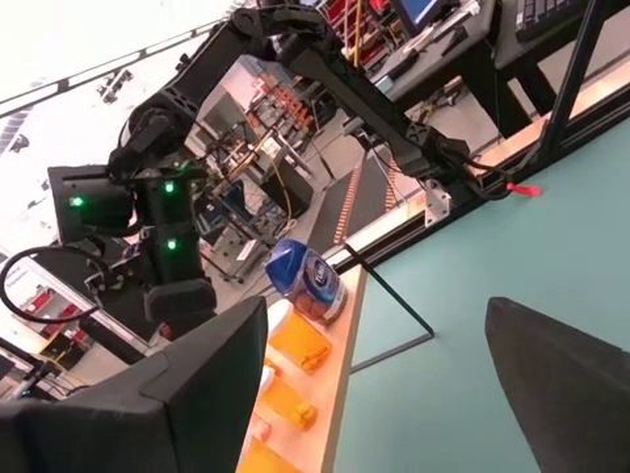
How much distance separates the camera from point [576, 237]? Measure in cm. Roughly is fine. About 49 centimetres.
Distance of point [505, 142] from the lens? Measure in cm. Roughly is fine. Roughly 78 centimetres.
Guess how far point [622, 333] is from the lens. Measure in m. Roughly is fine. 0.37 metres or so.
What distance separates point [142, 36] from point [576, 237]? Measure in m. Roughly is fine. They're about 4.24 metres apart.
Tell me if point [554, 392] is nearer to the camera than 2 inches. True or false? false
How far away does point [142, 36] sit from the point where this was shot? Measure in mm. Roughly 3867 millimetres.
